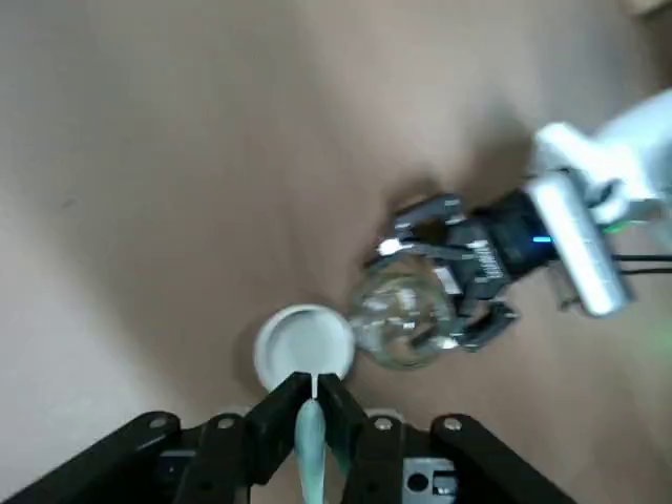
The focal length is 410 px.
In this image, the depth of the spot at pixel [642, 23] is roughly 45 cm.
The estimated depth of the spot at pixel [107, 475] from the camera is 9 cm.
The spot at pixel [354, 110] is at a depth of 35 cm.
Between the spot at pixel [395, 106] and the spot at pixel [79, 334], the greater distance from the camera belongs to the spot at pixel [395, 106].
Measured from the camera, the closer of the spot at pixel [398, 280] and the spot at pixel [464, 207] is the spot at pixel [398, 280].
